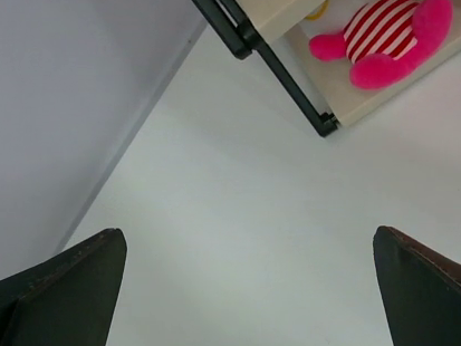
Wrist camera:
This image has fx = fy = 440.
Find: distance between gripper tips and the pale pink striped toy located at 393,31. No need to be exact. 360 mm
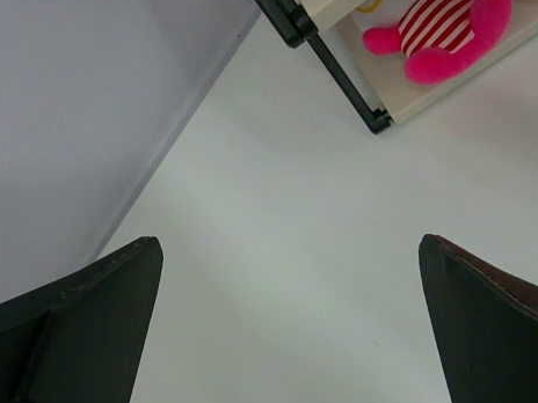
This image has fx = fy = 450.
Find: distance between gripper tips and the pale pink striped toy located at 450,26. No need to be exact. 371 mm
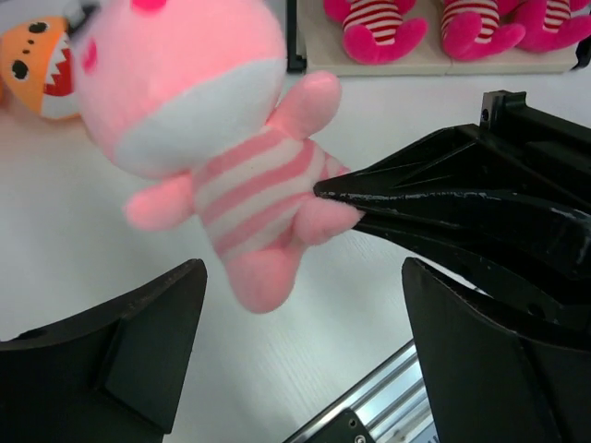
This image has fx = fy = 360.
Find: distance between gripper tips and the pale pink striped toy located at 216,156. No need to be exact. 71 mm
